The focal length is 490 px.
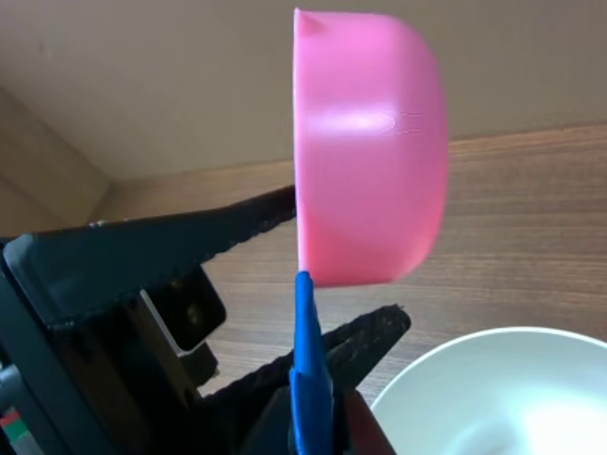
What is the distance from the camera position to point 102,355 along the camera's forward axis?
0.135 metres

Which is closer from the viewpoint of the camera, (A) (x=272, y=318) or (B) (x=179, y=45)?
(A) (x=272, y=318)

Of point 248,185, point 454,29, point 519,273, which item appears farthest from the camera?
point 248,185

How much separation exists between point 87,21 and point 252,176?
25.9 cm

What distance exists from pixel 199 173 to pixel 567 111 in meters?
0.507

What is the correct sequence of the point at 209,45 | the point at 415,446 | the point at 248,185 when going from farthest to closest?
the point at 248,185 → the point at 209,45 → the point at 415,446

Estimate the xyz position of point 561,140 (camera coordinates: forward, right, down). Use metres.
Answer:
(0.415, 0.226, -0.076)

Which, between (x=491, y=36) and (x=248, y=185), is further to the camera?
(x=248, y=185)

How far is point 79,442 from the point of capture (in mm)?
106

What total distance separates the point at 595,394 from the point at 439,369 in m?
0.075

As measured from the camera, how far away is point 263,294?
50.6cm

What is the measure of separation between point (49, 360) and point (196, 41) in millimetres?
468

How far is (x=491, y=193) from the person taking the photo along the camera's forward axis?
0.422 m

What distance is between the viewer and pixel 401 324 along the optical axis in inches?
5.62

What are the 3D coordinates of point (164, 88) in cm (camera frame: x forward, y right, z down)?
(60.4, -17.1, -17.1)

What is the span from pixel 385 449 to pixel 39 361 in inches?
3.06

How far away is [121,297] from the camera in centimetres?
11.0

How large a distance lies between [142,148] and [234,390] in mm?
656

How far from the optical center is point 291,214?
131mm

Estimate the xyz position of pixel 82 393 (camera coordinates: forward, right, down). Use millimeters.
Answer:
(108, -49, 37)

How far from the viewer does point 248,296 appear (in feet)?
1.698

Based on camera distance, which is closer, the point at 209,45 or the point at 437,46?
the point at 437,46

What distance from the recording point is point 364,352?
5.26 inches
